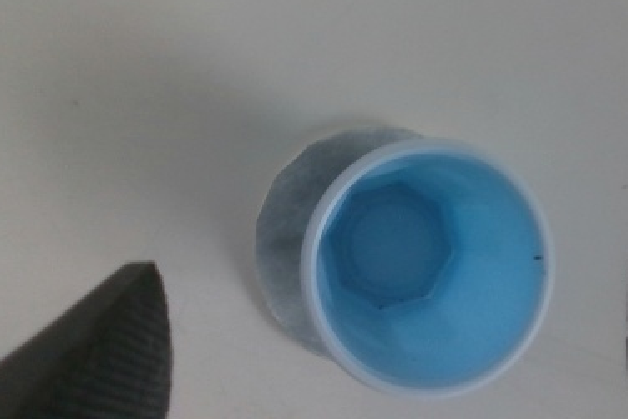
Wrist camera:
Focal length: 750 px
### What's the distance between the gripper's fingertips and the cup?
16.3 centimetres

